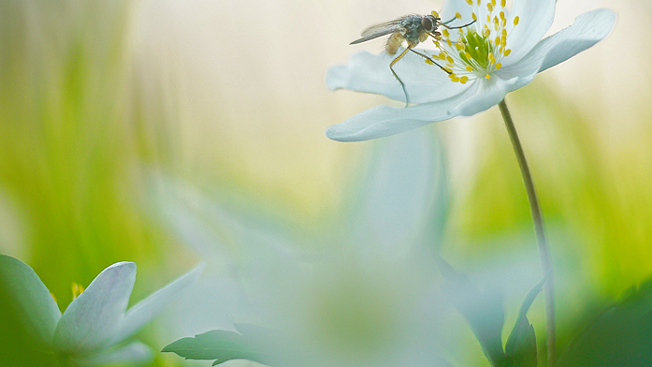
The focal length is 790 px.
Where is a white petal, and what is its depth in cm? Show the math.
Location: (417, 113)
Endpoints: (327, 136), (505, 91)
Size in pixels = √((505 − 327)² + (136 − 91)²) = 184 px
Actual size ≈ 1.6 cm
Depth = focal length × actual size / size in pixels = 790 × 1.6 / 184 = 6.9 cm
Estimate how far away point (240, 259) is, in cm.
5.8
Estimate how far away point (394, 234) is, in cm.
5.8
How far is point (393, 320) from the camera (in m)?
0.053
